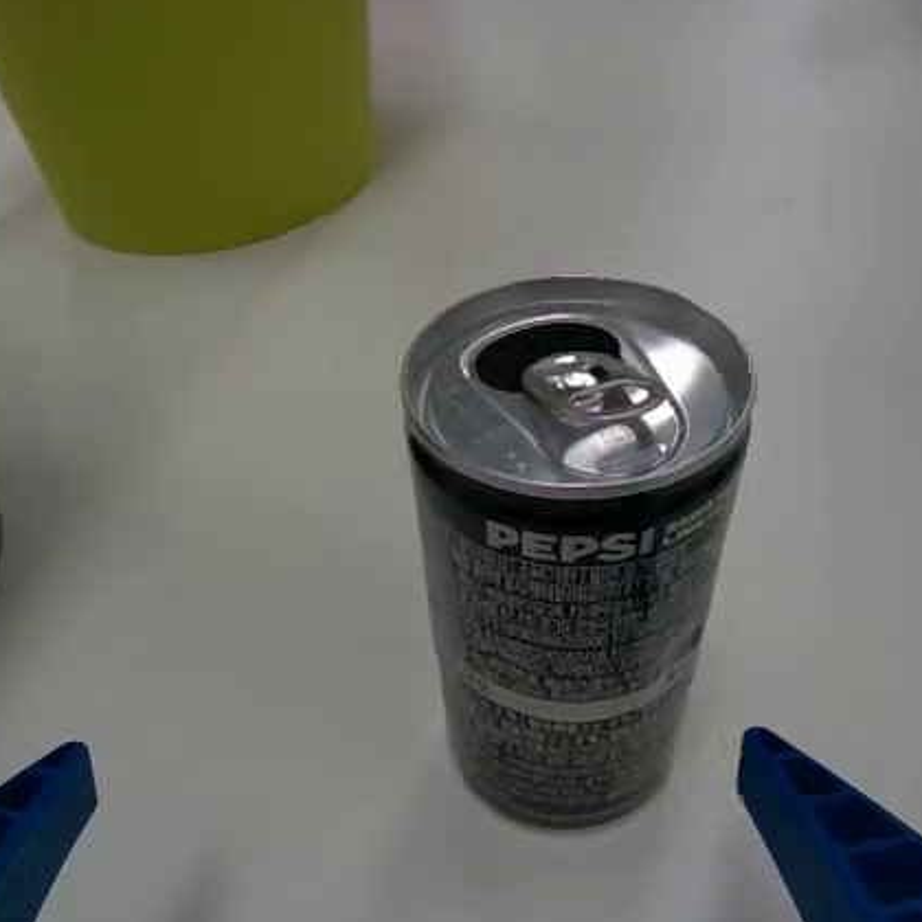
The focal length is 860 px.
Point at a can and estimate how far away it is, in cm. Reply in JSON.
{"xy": [576, 492], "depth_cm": 11.5}
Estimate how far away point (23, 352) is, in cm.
33.8
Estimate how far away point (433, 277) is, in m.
0.347
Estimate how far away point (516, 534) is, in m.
0.121
